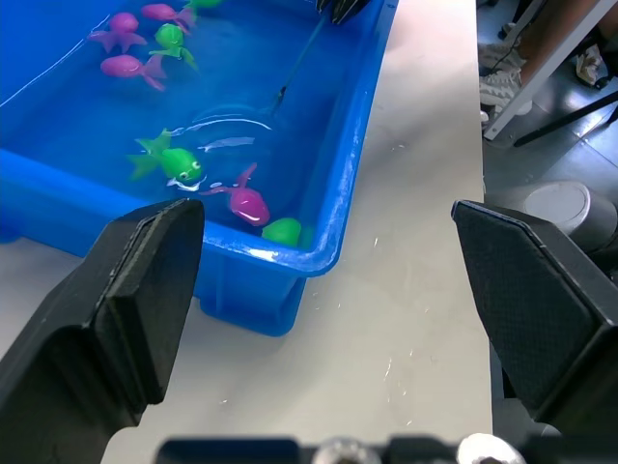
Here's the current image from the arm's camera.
which of the point at (300, 272) and the point at (448, 396) does the camera see from farther away
(A) the point at (300, 272)
(B) the point at (448, 396)
B
Based on this photo, what's the distance between the point at (485, 308) and the point at (300, 272)?
(A) 0.094 m
(B) 0.064 m
(C) 0.044 m
B
What's the distance to the point at (323, 344) from the camera position?
(A) 0.141 m
(B) 0.283 m
(C) 0.402 m
(D) 0.200 m
D
What is the direct line distance between the point at (228, 333) and the point at (122, 419)?
(A) 0.029 m
(B) 0.126 m
(C) 0.061 m
(D) 0.262 m
B
